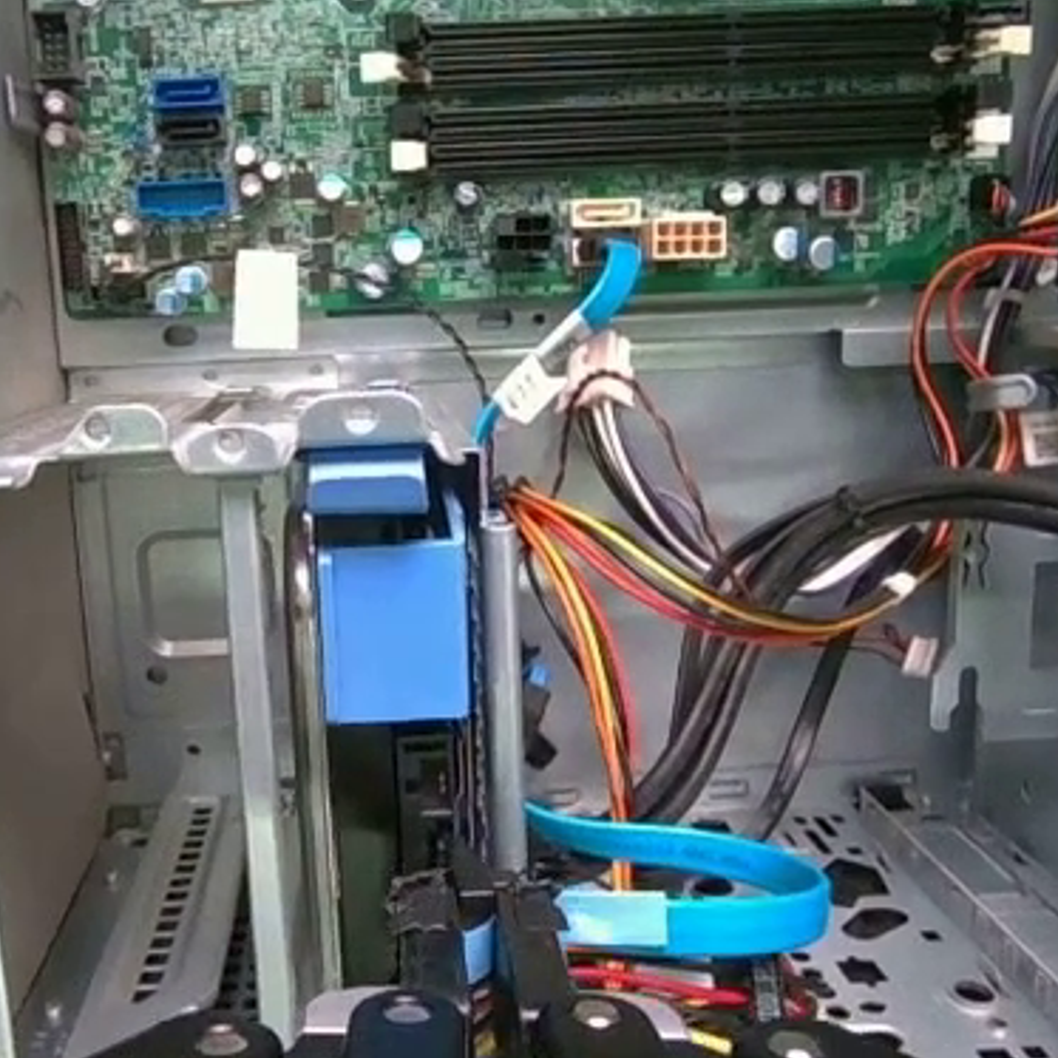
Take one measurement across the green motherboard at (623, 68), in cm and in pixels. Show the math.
Actual span ~ 23.9 cm
Edges: (35, 68), (1002, 68)
Span in the image = 1002 - 35 = 967 px
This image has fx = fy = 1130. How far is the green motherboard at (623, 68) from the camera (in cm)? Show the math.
Distance from the camera = focal length * actual span / span in the image = 1130 * 23.9 / 967 = 27.9 cm
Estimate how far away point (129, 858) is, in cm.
29.6
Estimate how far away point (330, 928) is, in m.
0.175
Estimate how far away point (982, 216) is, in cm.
28.6
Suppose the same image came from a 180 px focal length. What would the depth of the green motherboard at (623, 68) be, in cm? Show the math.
Distance from the camera = focal length * actual span / span in the image = 180 * 23.9 / 967 = 4.4 cm
